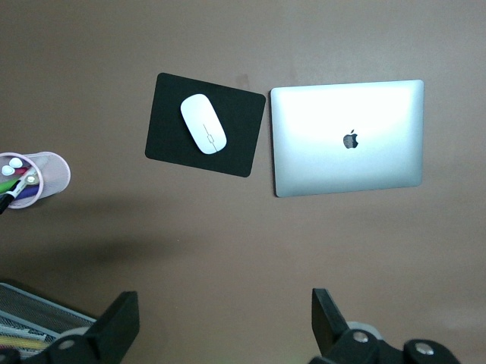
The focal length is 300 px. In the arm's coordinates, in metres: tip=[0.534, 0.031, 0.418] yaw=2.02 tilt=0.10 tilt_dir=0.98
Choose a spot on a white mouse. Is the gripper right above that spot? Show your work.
White mouse: pixel (200, 115)
Spot straight below the gripper: (229, 180)
Offset right in the image ≈ -0.051 m
Offset up in the image ≈ 0.125 m
Image right, in the arm's axes = (cos(yaw), sin(yaw)) = (cos(2.02), sin(2.02)) = (-0.434, 0.901)
Image up, in the arm's axes = (-sin(yaw), cos(yaw)) = (-0.901, -0.434)
Move = offset right * image right + offset up * image up = -0.051 * (-0.434, 0.901) + 0.125 * (-0.901, -0.434) = (-0.090, -0.100) m
Target = tip + move = (0.534, 0.031) + (-0.090, -0.100) = (0.444, -0.069) m
Length of the move = sqrt((-0.090)^2 + (-0.100)^2) = 0.135 m
Lined up (within 0.02 m)? 0.135 >= 0.02, so no
